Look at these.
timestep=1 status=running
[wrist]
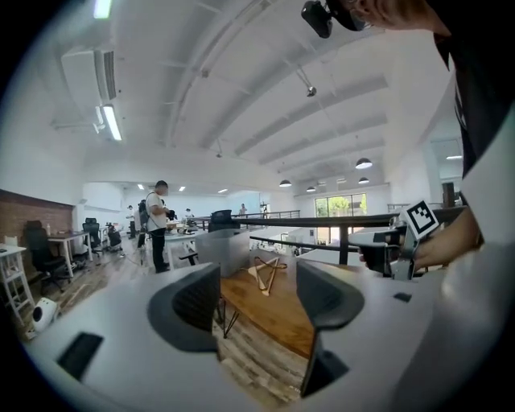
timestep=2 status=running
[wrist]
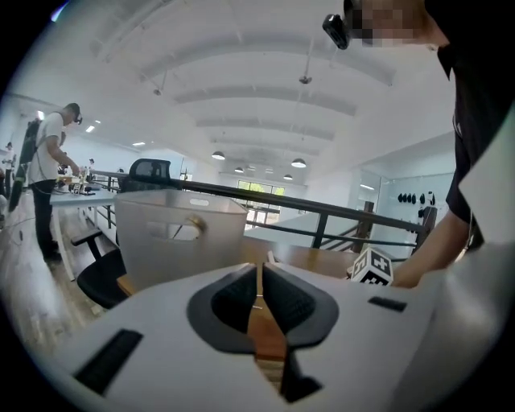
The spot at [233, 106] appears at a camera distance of 3.18 meters.
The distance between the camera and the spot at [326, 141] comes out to 3.97 meters.
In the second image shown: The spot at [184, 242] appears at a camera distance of 0.17 meters.
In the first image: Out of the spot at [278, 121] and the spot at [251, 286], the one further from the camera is the spot at [278, 121].
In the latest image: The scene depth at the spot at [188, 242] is 0.17 meters.
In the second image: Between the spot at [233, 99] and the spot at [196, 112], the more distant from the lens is the spot at [196, 112].
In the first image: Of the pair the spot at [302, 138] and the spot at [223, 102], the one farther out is the spot at [302, 138].
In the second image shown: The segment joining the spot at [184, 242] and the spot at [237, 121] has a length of 4.97 meters.
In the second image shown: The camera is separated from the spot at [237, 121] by 3.98 meters.
